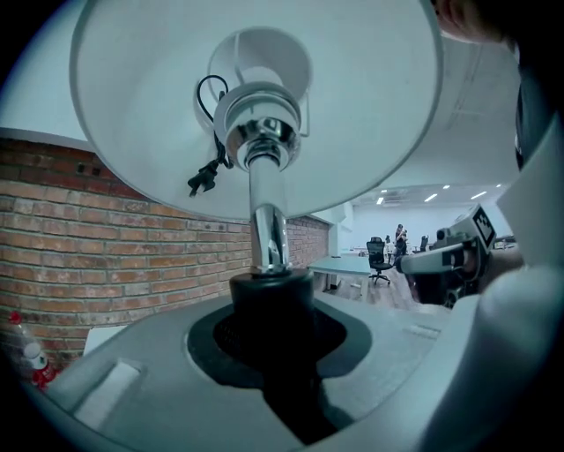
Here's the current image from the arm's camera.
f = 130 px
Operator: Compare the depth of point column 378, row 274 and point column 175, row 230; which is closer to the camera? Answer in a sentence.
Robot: Point column 175, row 230 sits closer.
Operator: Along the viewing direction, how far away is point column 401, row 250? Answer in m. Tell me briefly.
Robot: Close to 3.77 metres.
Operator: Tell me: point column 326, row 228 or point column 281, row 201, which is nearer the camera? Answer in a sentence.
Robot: Point column 281, row 201 is nearer the lens.
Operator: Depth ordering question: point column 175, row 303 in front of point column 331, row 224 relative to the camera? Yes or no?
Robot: Yes.
